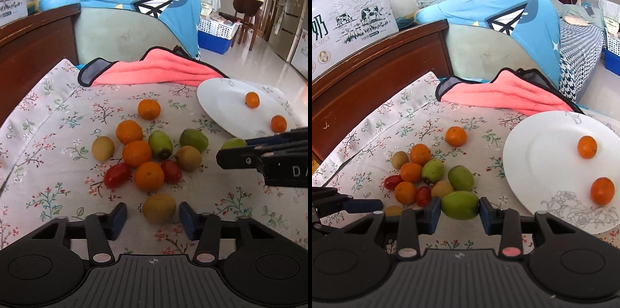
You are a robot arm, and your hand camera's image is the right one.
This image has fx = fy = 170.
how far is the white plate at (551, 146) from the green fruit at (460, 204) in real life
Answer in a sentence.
That's roughly 0.169 m.
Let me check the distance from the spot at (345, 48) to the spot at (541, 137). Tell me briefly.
Just about 0.439 m.
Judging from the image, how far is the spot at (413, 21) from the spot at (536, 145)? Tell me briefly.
0.556 m or so.
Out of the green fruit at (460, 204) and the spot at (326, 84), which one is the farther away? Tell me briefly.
The spot at (326, 84), by depth.
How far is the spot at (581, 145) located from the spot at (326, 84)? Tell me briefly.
Just about 0.453 m.
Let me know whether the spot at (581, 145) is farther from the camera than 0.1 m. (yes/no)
Yes.
